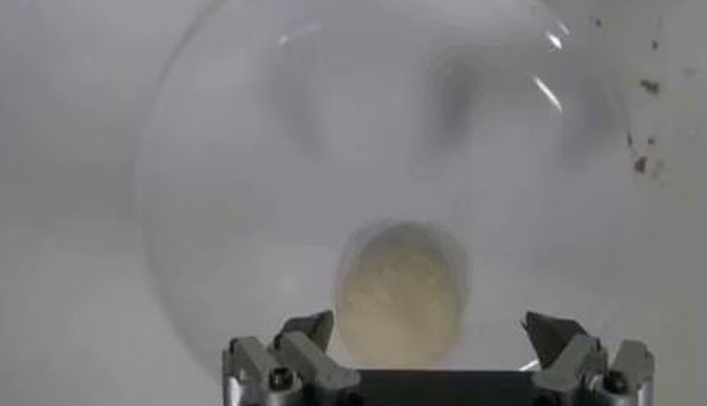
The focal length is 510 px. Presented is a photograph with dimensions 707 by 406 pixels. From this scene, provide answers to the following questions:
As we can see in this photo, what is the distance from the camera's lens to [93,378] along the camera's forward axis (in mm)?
346

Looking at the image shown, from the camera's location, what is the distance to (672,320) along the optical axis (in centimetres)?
33.4

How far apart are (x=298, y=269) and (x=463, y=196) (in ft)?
0.39

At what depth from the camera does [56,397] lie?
1.139ft

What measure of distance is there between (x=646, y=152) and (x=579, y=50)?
8.5 cm

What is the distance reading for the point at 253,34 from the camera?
323 mm

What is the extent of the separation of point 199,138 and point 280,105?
54 millimetres

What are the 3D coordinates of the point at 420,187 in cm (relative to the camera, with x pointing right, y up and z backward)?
(4.5, 1.0, -33.5)

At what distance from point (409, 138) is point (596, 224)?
14.2 cm

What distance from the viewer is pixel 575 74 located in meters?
0.32

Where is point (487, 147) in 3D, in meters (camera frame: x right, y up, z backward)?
(0.090, 0.037, -0.333)

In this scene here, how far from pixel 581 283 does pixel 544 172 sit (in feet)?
0.27

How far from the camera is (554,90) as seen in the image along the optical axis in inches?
12.76

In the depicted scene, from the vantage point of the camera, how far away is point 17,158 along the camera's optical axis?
344mm

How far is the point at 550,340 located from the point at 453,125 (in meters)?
0.18

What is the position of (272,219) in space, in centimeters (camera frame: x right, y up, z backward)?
(-5.2, -1.1, -33.7)

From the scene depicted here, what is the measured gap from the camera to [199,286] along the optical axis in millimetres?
338

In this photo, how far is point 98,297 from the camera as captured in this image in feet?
1.13
